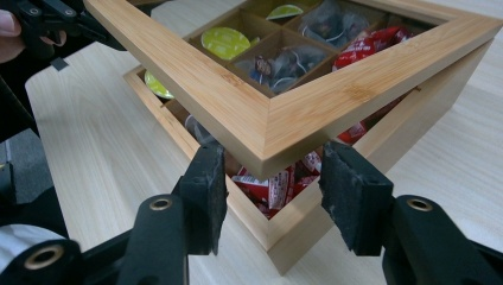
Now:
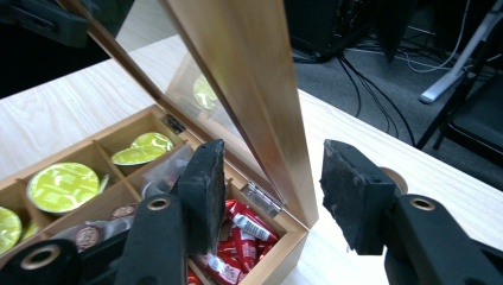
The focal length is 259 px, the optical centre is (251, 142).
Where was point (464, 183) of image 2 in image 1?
out of view
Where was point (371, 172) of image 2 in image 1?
on the gripper
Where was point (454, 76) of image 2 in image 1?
out of view
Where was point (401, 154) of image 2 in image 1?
out of view
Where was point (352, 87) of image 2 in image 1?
hidden
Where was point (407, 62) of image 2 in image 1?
out of view
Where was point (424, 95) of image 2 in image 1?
out of view
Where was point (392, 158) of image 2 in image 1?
out of view
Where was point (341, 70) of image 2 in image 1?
out of view
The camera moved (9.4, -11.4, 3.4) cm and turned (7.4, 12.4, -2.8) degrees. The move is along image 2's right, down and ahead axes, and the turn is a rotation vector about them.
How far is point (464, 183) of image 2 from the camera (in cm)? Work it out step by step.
Same point in image 1: out of view, so can't triangulate
Depth by eye ≈ 32.0 cm
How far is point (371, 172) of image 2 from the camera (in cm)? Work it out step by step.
Same point in image 1: it moves with the camera, so can't triangulate
Depth by eye ≈ 7.4 cm
